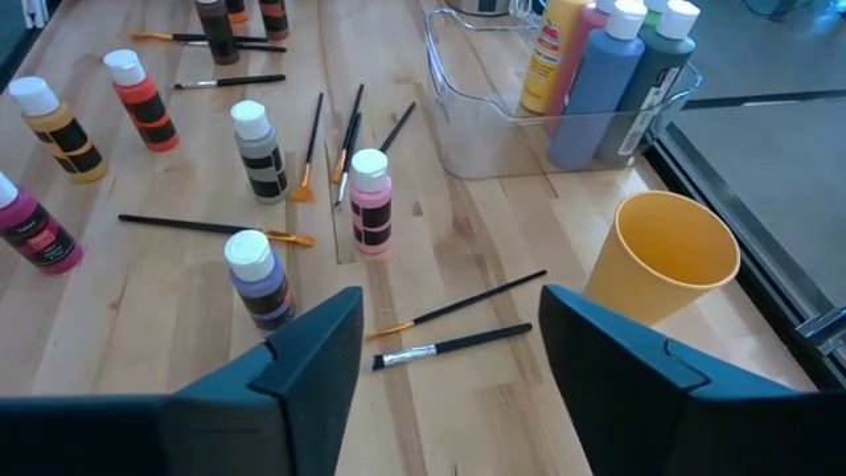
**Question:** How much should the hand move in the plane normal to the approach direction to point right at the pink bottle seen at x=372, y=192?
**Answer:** left: 4.8 cm, down: 2.9 cm

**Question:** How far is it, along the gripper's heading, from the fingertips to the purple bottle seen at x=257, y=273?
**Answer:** about 14.7 cm

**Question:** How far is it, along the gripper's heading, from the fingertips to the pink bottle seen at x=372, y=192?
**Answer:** about 22.3 cm

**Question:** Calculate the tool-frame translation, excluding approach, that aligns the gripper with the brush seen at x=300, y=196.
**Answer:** left: 12.9 cm, down: 5.7 cm

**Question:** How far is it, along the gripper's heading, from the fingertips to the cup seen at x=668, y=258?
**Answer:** about 20.8 cm

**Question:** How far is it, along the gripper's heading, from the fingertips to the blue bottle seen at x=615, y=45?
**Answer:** about 30.3 cm

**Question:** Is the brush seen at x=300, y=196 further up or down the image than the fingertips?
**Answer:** up

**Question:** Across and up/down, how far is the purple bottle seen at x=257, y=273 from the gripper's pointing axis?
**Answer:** left: 11.3 cm, down: 6.1 cm

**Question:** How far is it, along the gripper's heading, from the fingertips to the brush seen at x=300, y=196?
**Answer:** about 31.2 cm

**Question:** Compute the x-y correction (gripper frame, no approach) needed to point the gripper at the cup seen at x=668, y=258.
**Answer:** right: 18.2 cm, down: 7.8 cm

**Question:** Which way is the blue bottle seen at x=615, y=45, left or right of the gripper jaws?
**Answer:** right

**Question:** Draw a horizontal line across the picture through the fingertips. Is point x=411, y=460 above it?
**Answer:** no

